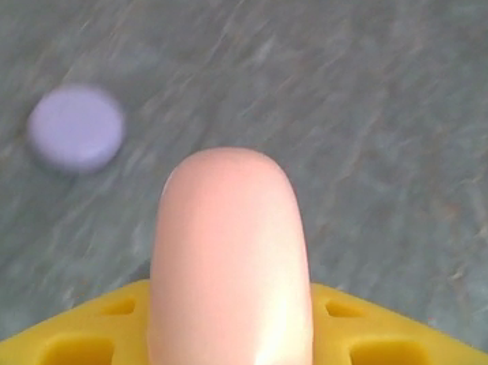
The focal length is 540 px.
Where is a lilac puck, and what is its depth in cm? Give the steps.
Pixel: (78, 123)
Endpoints: (27, 129), (124, 129)
Apparent span = 124 - 27 = 97 px
Actual span ~ 5.0 cm
Distance from the camera = focal length * actual span / apparent span = 540 * 5.0 / 97 = 27.8 cm
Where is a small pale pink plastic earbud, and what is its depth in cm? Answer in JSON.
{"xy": [229, 330], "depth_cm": 5.9}
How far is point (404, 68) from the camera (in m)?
0.414
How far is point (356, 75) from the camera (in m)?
0.394
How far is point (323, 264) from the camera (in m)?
0.303
